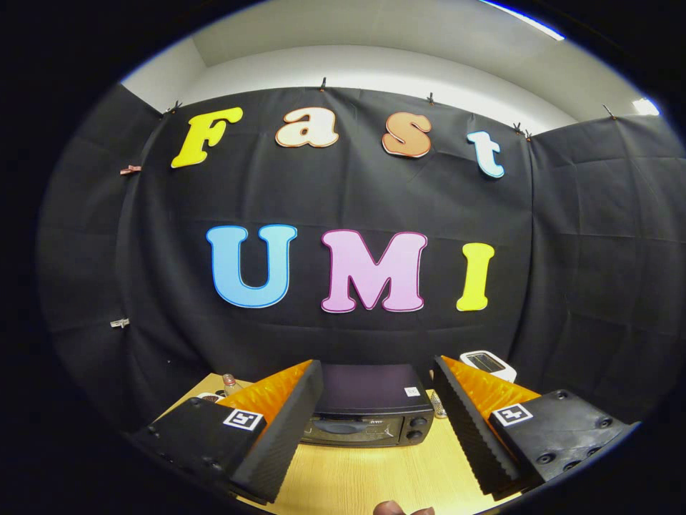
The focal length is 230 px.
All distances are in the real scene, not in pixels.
How far off is the spot at (x=368, y=400) from the spot at (x=281, y=274)? Tell me briefly. -> I'd say 51.8cm.
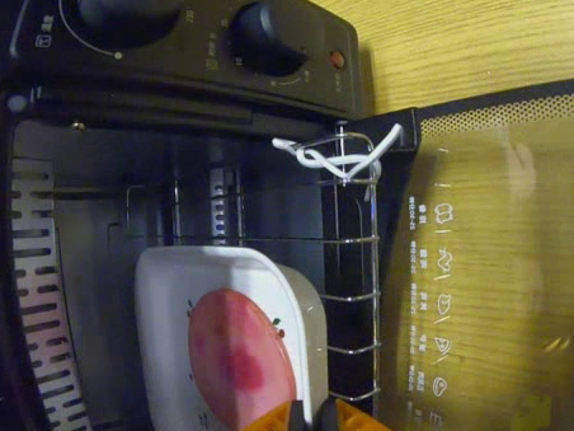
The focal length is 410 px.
How far off is the spot at (x=432, y=1) from the spot at (x=74, y=75)? Tell me briefly. -> I'd say 19.0cm.
